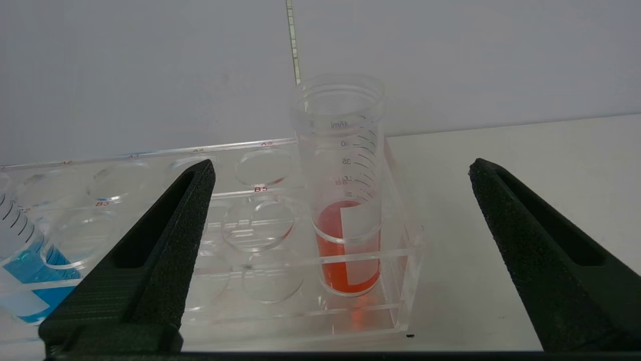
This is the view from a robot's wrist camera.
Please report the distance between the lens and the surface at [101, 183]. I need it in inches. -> Maybe 11.6 inches.
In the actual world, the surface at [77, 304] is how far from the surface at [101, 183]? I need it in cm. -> They're about 27.7 centimetres apart.
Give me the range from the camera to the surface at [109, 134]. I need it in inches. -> Depth: 11.5 inches.
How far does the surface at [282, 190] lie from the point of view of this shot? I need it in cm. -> Roughly 25.5 centimetres from the viewpoint.
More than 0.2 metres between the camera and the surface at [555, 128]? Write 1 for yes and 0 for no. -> 1
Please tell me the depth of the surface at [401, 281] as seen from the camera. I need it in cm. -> Approximately 20.3 centimetres.
